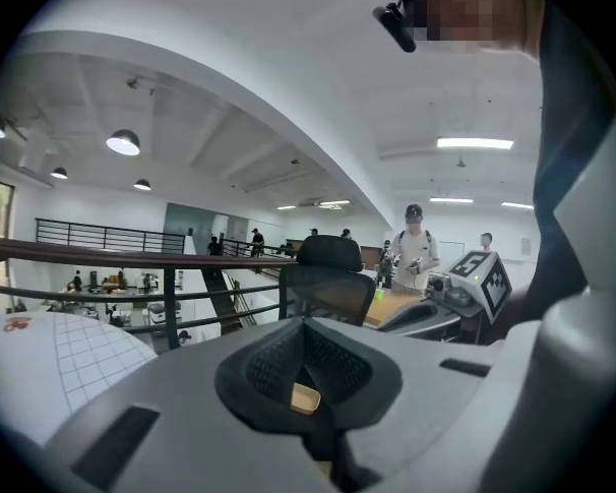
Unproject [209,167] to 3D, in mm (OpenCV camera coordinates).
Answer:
(-3703, -3024, 4769)

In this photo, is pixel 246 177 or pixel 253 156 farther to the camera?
pixel 246 177

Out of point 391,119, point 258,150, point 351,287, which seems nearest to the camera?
point 351,287

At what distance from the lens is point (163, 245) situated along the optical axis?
4376 mm

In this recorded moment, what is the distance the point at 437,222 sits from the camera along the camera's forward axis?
4315 mm

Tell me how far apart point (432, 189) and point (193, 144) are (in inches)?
303.13

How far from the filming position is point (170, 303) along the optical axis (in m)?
0.618

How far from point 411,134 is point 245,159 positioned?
4.604 meters

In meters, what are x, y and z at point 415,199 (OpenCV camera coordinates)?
(3.832, -1.654, 4.708)

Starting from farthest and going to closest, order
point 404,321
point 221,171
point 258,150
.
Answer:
point 221,171 → point 258,150 → point 404,321

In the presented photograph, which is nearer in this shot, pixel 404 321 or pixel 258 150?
pixel 404 321

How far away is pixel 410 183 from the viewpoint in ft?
13.742

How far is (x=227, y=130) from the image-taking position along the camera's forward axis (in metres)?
2.935

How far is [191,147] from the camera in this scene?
3.486 meters

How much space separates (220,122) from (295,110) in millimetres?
2922

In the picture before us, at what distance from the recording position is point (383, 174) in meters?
3.797

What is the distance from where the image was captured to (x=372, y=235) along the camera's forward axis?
5.568m

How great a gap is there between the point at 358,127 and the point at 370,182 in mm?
1085

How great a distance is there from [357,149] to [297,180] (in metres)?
3.345

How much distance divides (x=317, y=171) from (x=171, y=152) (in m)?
5.004

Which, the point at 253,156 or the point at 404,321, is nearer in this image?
the point at 404,321

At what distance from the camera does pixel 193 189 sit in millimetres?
4860

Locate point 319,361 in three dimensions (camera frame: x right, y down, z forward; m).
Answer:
(0.008, 0.072, 0.083)
